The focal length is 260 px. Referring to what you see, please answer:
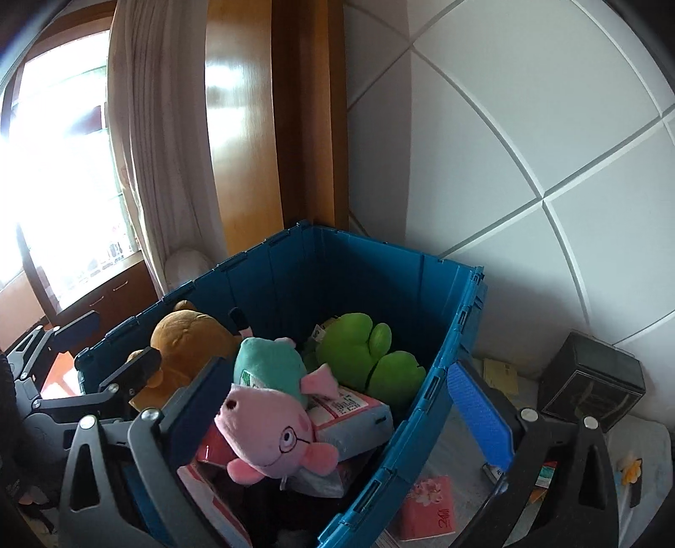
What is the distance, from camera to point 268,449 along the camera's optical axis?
16.9cm

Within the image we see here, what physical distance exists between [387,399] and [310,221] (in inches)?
17.15

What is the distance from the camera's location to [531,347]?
1.670 feet

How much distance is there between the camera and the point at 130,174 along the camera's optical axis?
781 millimetres

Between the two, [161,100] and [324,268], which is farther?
[161,100]

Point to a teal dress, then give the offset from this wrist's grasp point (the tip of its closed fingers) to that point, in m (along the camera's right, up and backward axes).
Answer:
[271, 367], offset (-0.069, -0.052, -0.130)

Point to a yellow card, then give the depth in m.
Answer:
(500,372), 0.546 m

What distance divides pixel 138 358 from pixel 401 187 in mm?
575

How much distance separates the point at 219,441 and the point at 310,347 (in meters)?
0.329

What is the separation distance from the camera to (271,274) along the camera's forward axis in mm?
521

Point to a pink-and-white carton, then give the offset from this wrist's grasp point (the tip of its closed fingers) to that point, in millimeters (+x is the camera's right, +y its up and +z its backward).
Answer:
(350, 414), offset (13, -93, -107)

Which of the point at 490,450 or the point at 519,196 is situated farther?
the point at 519,196

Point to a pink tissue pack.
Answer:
(425,505)

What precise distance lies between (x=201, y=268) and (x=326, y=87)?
1036 millimetres

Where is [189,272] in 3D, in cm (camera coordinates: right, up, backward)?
(-71.0, 5.7, -111.0)

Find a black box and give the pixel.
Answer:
(590, 379)

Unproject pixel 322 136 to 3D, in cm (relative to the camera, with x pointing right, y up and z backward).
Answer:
(-3.0, 31.2, -48.3)

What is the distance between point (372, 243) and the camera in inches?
20.38

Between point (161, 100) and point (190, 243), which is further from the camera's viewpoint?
point (190, 243)

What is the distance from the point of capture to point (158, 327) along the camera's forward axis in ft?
0.929

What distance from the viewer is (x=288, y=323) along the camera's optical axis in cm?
59.2

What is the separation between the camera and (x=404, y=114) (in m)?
0.457

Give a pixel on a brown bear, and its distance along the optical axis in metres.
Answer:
[185,340], 0.277 metres
